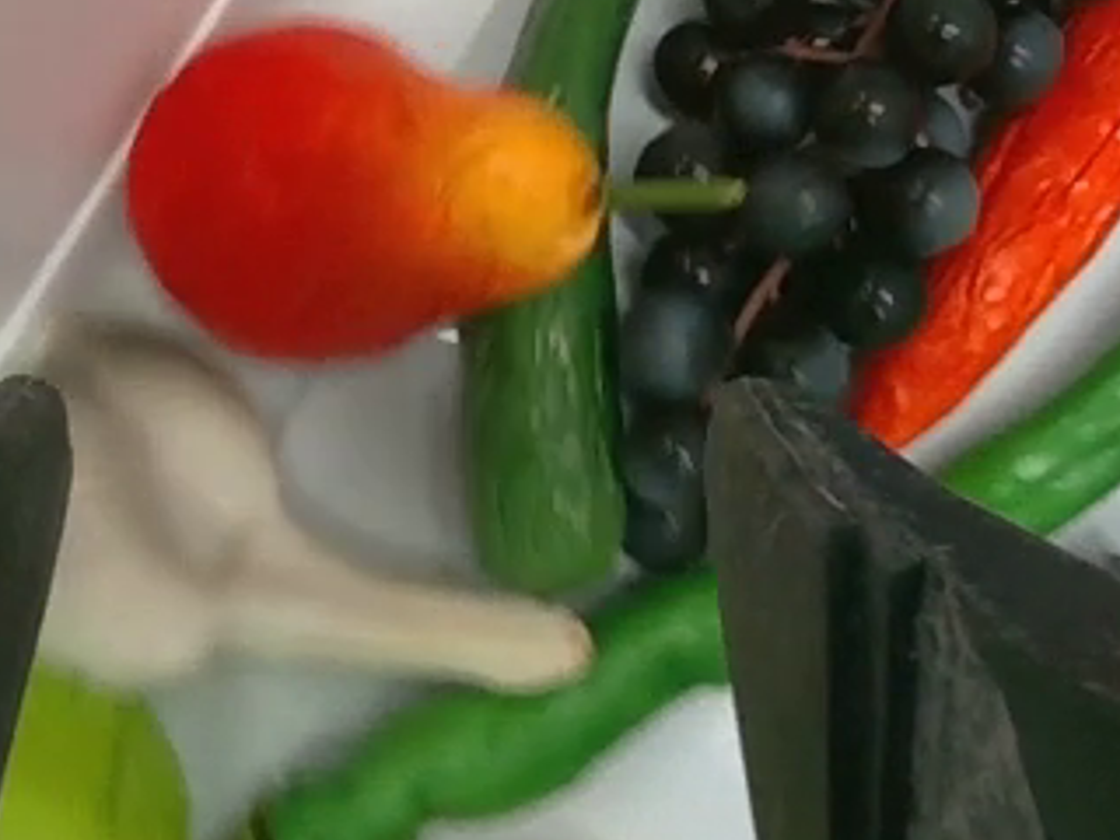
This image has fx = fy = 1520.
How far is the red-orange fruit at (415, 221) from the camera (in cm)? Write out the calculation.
Physical size ≈ 4.6 cm
Edge pixels: (362, 359), (469, 86)
Size in pixels = √((469 − 362)² + (359 − 86)²) = 293 px
Distance from the camera = focal length × physical size ÷ size in pixels = 1520 × 4.6 ÷ 293 = 23.9 cm
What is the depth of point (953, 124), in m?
0.259
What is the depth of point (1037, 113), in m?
0.265
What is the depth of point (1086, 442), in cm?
26.3
